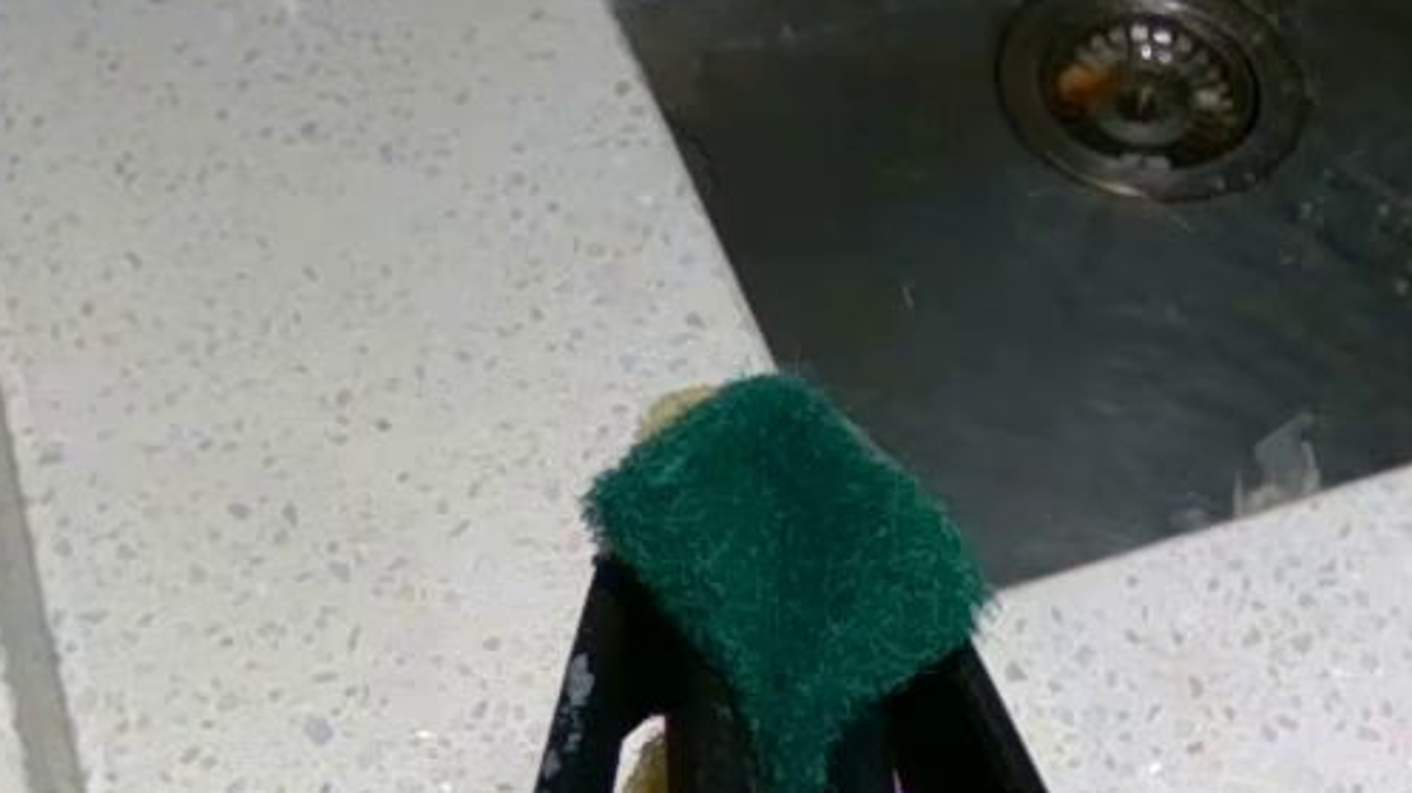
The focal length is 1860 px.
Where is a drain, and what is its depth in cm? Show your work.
Position in the image: (1146, 63)
Edge pixels: (1001, 83), (1302, 83)
Apparent span = 1302 - 1001 = 301 px
True span ≈ 11.8 cm
Distance = focal length * true span / apparent span = 1860 * 11.8 / 301 = 72.9 cm
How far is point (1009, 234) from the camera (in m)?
0.682
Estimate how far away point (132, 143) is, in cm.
41.7
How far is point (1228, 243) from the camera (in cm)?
68.0
